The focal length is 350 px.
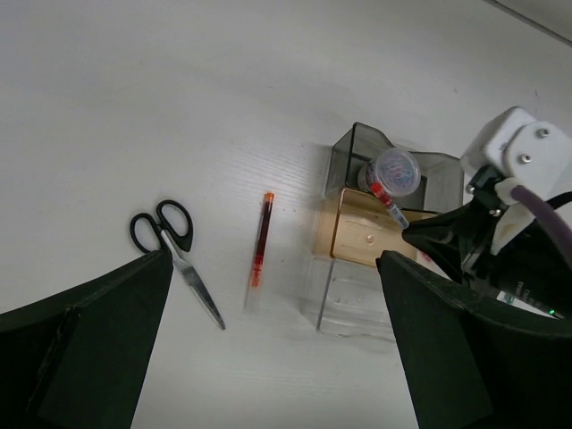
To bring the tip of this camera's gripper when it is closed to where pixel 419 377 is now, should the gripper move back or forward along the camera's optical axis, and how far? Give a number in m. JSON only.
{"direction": "back", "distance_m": 0.043}

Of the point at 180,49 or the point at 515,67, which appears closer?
the point at 180,49

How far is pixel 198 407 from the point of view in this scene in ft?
1.234

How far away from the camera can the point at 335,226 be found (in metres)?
0.375

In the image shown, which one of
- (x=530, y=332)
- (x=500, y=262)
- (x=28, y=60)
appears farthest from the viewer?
(x=28, y=60)

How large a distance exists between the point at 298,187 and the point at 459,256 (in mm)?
210

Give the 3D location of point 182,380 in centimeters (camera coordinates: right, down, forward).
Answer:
(-11.4, 17.3, 37.4)

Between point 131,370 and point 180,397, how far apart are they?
0.989 feet

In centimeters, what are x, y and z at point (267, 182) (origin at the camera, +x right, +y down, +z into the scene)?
(-2.5, -4.4, 42.4)

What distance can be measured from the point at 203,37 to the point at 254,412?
0.441 metres

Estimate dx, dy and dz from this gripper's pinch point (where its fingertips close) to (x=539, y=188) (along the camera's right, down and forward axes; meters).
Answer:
(0.140, -0.033, 0.036)

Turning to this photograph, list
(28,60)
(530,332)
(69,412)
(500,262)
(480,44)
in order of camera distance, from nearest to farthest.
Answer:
(530,332) → (69,412) → (500,262) → (28,60) → (480,44)

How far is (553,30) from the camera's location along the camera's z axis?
604 millimetres

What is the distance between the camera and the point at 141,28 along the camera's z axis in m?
0.395

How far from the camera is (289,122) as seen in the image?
0.439m

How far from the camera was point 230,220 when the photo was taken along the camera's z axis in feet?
1.331

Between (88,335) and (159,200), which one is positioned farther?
(159,200)

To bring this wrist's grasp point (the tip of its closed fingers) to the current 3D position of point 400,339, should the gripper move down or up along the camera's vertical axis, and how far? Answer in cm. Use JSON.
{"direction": "down", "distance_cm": 2.7}

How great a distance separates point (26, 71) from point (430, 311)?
441 mm

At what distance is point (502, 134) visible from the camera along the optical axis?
0.618 ft

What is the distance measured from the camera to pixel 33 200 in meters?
0.348

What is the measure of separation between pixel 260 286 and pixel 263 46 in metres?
0.297

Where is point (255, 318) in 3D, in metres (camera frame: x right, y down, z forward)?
(-0.038, 0.114, 0.404)

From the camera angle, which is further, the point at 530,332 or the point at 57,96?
the point at 57,96

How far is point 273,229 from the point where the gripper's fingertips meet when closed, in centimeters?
27.1

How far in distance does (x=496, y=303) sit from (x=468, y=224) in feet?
0.537

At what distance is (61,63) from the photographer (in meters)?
0.367
